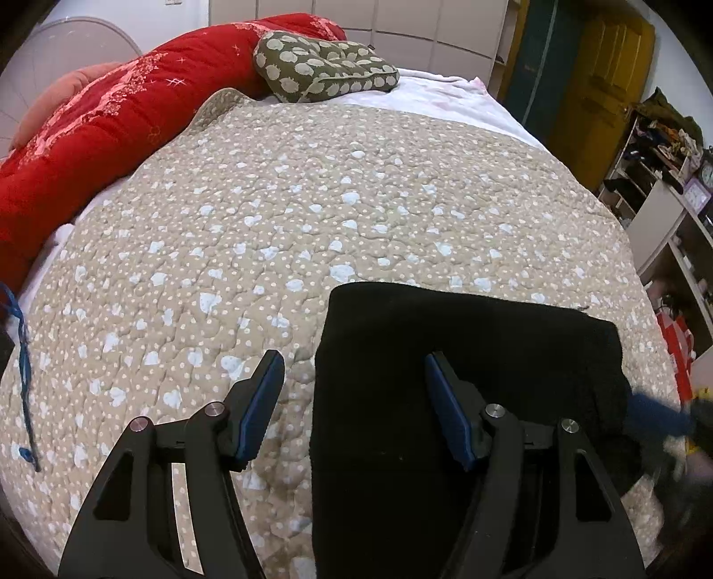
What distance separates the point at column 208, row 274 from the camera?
About 7.2 inches.
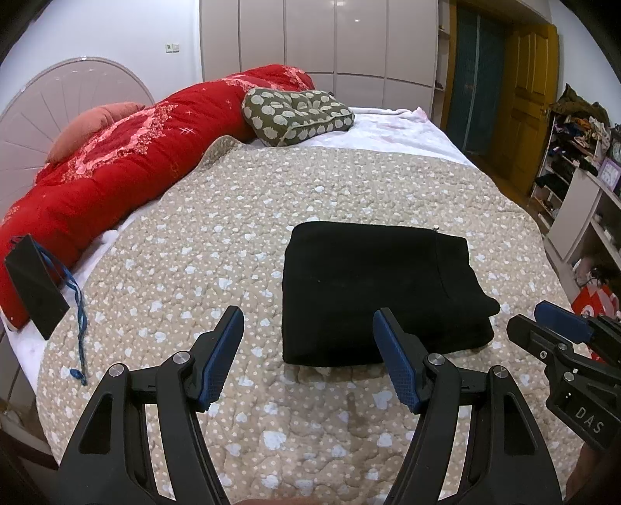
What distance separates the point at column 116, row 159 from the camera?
About 14.2 inches.
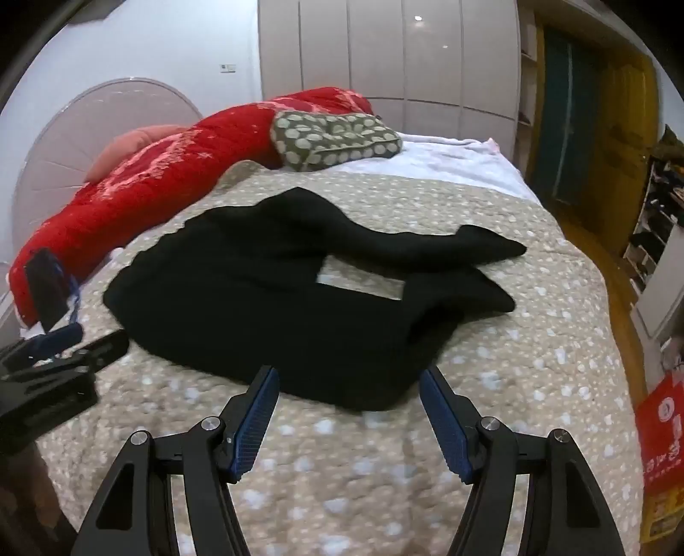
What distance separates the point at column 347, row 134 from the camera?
About 26.4 inches.
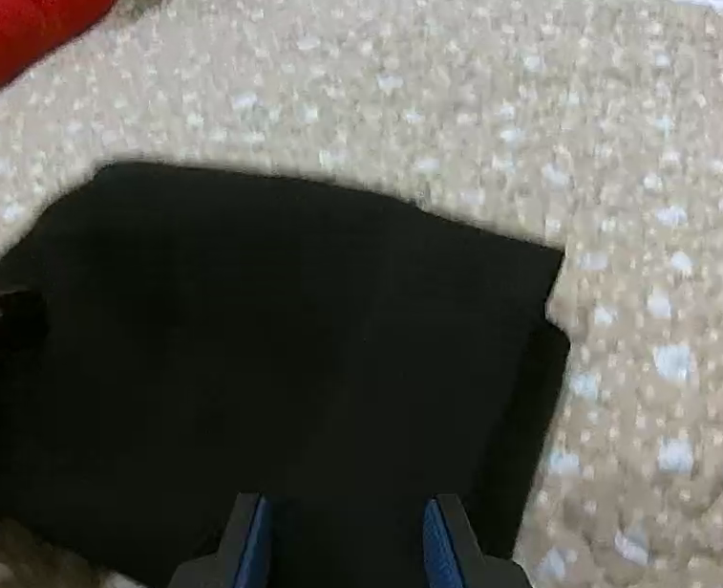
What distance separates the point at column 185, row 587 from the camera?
About 3.2 inches.
